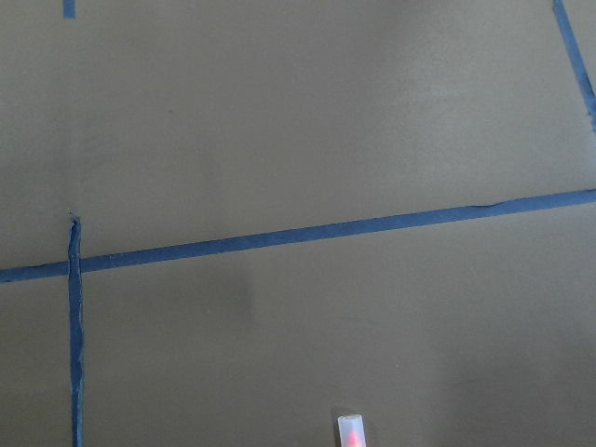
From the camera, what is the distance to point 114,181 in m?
0.323

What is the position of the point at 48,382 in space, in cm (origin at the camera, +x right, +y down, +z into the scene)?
(-16.9, 10.6, 29.3)

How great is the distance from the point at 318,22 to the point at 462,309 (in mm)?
247

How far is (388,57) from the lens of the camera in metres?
0.342

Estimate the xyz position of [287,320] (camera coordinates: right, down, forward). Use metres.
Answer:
(-0.008, 0.066, 0.300)

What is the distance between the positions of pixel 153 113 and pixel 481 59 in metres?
0.261

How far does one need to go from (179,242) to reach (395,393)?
0.598ft

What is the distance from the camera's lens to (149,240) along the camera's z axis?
313mm

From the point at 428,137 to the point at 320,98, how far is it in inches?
3.45

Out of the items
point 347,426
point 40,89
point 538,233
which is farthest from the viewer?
point 40,89

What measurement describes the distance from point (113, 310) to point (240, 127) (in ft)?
0.531

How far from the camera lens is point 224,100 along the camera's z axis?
336 millimetres

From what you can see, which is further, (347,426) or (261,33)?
(261,33)

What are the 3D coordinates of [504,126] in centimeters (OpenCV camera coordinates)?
(15.6, -7.6, 32.9)

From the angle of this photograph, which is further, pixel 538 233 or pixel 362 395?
pixel 538 233

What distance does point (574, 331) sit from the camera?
29.6 cm

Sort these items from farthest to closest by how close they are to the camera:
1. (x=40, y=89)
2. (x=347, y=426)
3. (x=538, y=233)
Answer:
(x=40, y=89) → (x=538, y=233) → (x=347, y=426)

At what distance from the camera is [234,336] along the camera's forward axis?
0.298 meters

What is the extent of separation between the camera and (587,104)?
0.332m

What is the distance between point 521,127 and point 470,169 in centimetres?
5.3

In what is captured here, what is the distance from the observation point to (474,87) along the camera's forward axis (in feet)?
1.102

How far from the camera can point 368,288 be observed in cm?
30.4

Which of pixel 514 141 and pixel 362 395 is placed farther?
pixel 514 141
